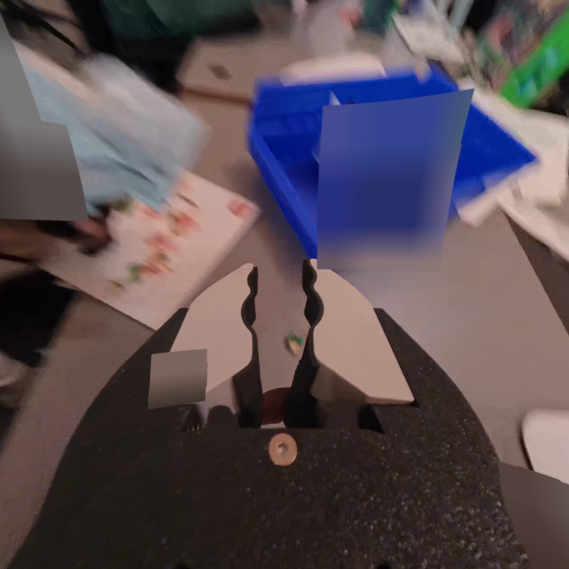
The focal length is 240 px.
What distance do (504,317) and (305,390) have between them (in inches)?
10.61

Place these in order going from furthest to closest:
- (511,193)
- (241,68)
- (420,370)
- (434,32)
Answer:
(434,32) → (241,68) → (511,193) → (420,370)

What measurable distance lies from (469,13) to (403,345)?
2.012 m

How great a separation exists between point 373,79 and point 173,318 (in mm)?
408

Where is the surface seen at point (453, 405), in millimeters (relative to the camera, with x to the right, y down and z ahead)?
(43, 31, 61)

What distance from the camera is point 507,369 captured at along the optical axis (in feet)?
0.863

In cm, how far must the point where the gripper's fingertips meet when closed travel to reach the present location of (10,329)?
29.7

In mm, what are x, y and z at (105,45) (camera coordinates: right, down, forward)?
(-449, -600, 599)

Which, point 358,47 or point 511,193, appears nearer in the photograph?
point 511,193

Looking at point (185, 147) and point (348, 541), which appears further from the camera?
point (185, 147)

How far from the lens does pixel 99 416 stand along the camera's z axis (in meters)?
0.058

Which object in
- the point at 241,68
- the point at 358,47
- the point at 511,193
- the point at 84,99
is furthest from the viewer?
the point at 358,47

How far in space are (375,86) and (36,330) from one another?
50.6 centimetres

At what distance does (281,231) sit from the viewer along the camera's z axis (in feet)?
1.021

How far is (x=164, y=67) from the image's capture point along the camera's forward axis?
570 millimetres

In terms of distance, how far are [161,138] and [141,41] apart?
2.270ft

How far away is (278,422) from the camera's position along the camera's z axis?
0.211 m

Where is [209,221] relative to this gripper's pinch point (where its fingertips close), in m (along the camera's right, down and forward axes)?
(-0.093, -0.069, 0.158)

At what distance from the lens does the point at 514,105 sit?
0.554 m

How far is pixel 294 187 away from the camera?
13.66 inches

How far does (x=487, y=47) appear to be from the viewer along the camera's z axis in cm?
56.8

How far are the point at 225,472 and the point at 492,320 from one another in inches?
14.20

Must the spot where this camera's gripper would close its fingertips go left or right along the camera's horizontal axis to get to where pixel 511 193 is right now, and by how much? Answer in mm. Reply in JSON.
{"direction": "right", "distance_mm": 387}

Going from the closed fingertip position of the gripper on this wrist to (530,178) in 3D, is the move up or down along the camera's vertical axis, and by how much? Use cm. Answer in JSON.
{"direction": "up", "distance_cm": 17.9}

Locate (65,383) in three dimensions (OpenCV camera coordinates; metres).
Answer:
(-0.185, 0.083, 0.202)

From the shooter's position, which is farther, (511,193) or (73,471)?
(511,193)

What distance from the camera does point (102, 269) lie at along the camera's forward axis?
0.829 feet
